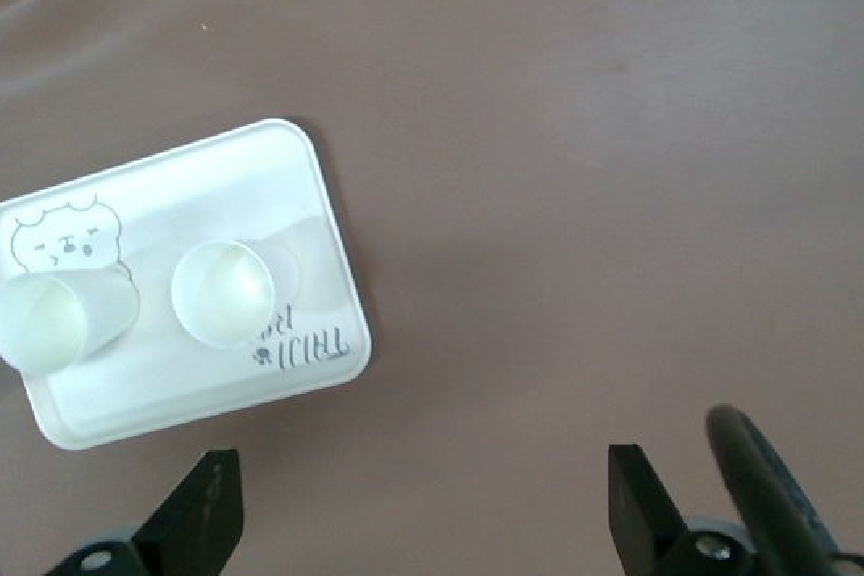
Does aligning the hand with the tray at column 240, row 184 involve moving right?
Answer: no
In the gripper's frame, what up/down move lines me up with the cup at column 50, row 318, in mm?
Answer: Move the gripper 40 millimeters down.
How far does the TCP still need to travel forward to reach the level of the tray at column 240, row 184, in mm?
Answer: 356 millimeters more.
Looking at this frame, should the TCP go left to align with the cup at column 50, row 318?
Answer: yes
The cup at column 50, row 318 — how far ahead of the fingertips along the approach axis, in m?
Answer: 0.291 meters forward.
